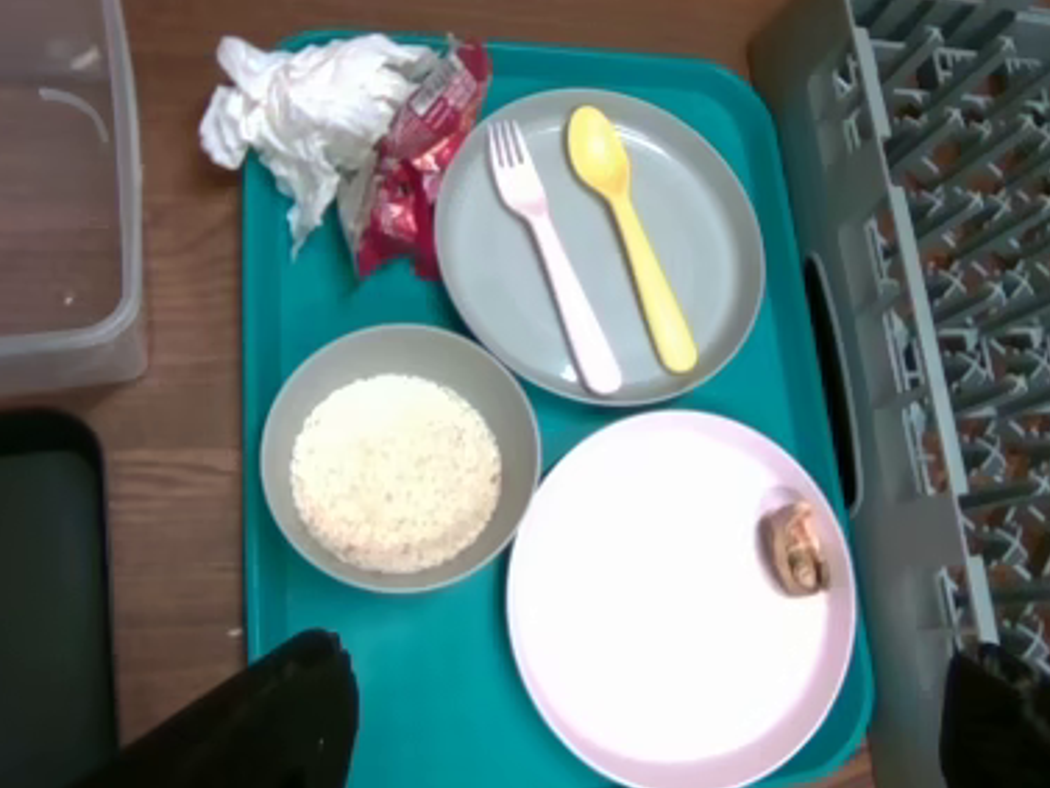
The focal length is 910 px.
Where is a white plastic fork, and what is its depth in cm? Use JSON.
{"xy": [511, 157], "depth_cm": 49.7}
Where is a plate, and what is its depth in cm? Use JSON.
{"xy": [683, 664], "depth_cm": 45.6}
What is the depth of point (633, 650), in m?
0.45
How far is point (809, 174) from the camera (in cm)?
53.4
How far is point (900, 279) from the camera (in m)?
0.46
